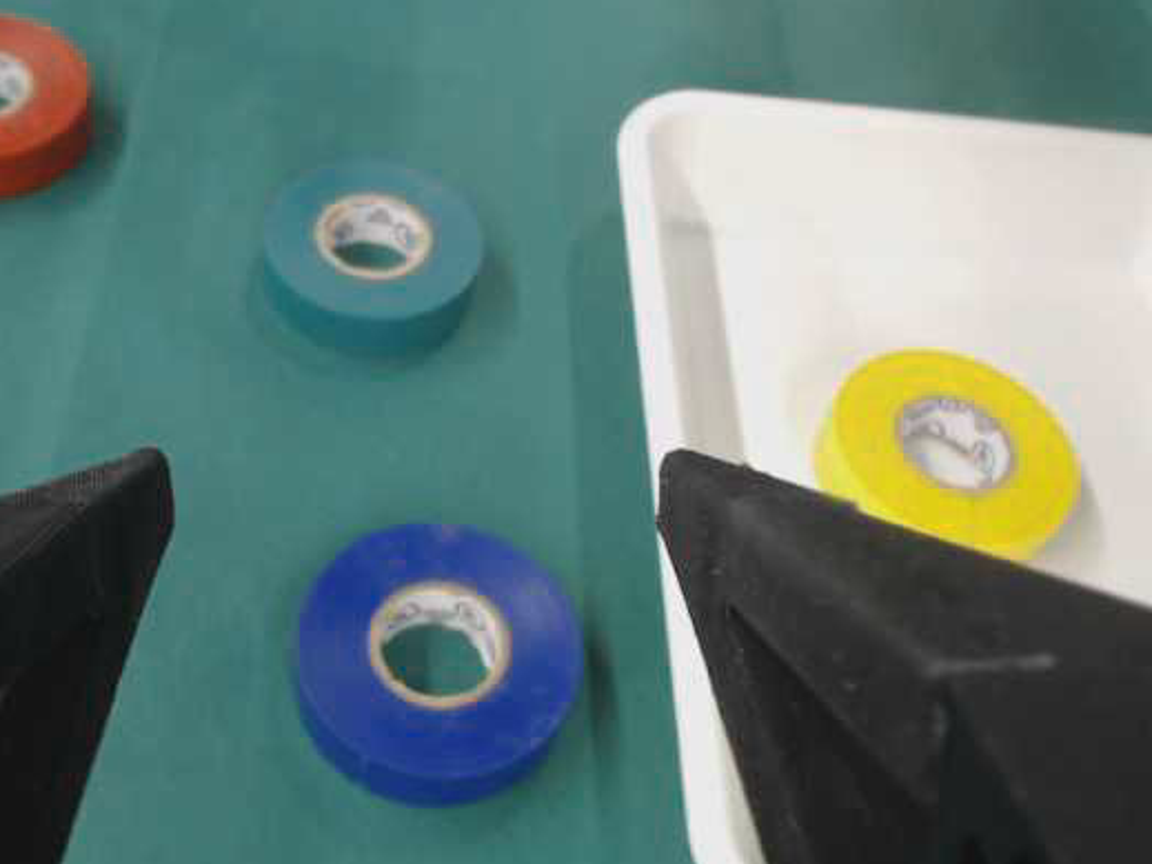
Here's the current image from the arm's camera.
The blue roll located at (420, 749): how wide in cm? 7.1
Distance of the yellow tape roll located at (937, 445) relative to the blue roll located at (420, 749) in cm? 19.2
How far back from the lens is the blue roll located at (420, 749) in cm? 34.7
